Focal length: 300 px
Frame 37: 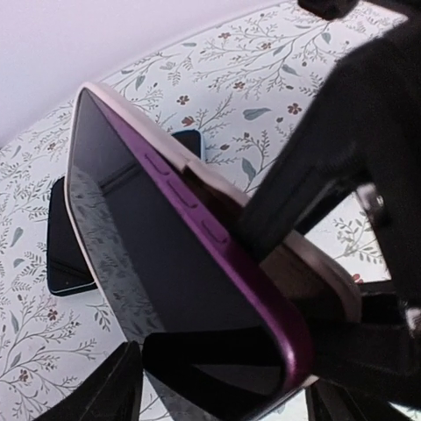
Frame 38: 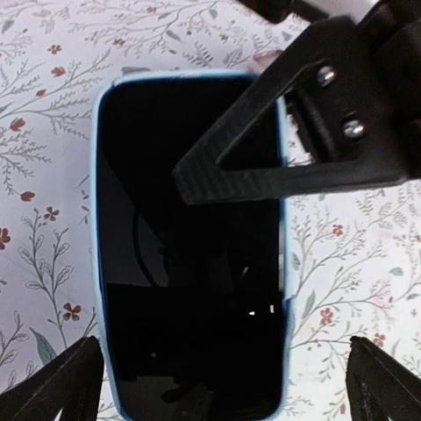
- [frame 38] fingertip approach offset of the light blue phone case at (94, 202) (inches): 1.2
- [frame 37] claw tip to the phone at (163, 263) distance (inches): 1.8
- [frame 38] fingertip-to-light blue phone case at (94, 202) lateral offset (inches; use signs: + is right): -1.9
